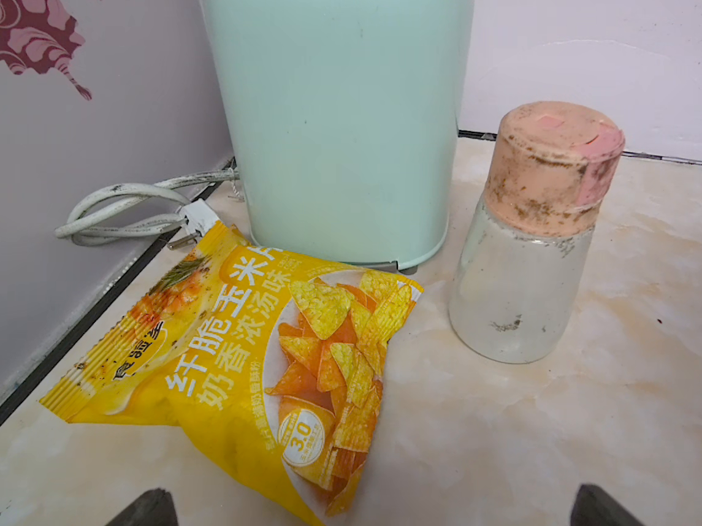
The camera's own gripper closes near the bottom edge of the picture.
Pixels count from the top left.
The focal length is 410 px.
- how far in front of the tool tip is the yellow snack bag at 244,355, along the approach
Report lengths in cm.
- 8.0 centimetres
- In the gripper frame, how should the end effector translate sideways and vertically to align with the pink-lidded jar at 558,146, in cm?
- right 7.2 centimetres; up 6.0 centimetres
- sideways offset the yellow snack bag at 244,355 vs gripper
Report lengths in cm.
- left 5.1 centimetres
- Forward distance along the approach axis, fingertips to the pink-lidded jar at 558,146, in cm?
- 9.6 centimetres
